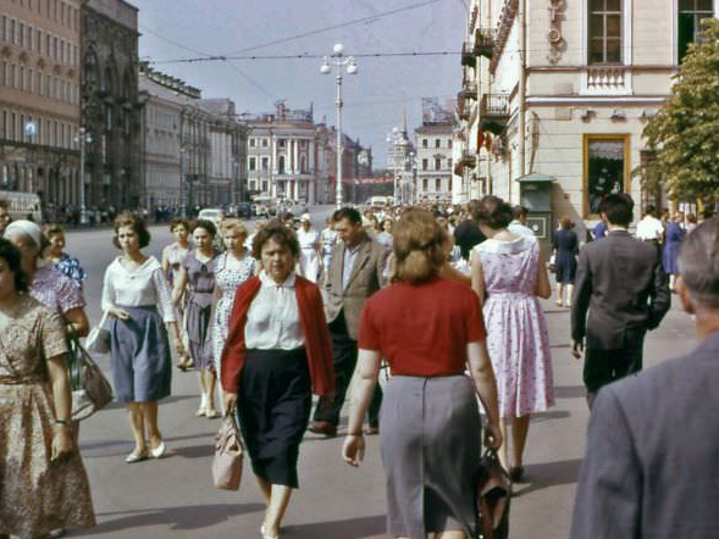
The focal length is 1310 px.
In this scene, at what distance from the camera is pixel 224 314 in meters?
9.57

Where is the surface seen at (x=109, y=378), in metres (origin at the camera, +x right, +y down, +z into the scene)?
(-2.59, 1.13, 13.52)

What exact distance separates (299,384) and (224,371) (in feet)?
1.36

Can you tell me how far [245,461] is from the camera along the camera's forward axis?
30.9 ft

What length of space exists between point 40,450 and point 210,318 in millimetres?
6156

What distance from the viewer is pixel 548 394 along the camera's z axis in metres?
8.37

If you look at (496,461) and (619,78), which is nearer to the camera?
(496,461)

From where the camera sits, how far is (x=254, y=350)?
7033mm

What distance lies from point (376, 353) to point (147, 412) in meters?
4.01

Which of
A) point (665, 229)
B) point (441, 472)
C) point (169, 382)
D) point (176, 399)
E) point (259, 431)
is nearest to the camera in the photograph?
point (441, 472)

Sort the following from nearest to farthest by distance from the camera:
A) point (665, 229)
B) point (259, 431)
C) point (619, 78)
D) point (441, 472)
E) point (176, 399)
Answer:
point (441, 472), point (259, 431), point (176, 399), point (665, 229), point (619, 78)

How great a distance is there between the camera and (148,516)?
7524 millimetres

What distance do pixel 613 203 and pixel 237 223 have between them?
3587 mm

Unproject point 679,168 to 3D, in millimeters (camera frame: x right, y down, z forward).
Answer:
(6832, -2152, 28152)

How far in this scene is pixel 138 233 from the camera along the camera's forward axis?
9.17 meters

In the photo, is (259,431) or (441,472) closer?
(441,472)

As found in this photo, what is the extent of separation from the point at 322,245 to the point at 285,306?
16.5 meters

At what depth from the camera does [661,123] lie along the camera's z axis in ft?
95.7

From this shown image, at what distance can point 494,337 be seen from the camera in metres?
8.30

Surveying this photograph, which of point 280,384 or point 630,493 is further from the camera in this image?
point 280,384

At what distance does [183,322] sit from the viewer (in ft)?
41.6

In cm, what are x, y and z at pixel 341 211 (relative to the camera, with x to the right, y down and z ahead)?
(-15, -47, 1070)

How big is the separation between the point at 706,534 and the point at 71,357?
15.0 feet
